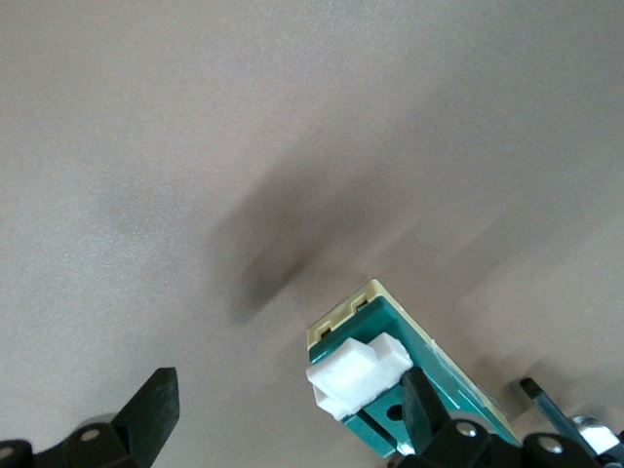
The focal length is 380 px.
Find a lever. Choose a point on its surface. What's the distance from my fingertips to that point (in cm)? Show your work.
Where the fingertips would meet: at (289, 372), depth ≈ 16.4 cm
Lever: at (360, 374), depth ≈ 14.4 cm
Ahead = object depth - fingertip depth = 14.4 - 16.4 = -2.0 cm
Right of the fingertips ≈ 2.8 cm
Down from the fingertips ≈ -0.6 cm
Distance = sqrt(ahead^2 + right^2 + down^2) = sqrt((-2.0)^2 + 2.8^2 + (-0.6)^2) = 3.5 cm
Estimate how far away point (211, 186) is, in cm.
16.2
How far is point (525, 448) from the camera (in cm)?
9.5
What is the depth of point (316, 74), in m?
0.15
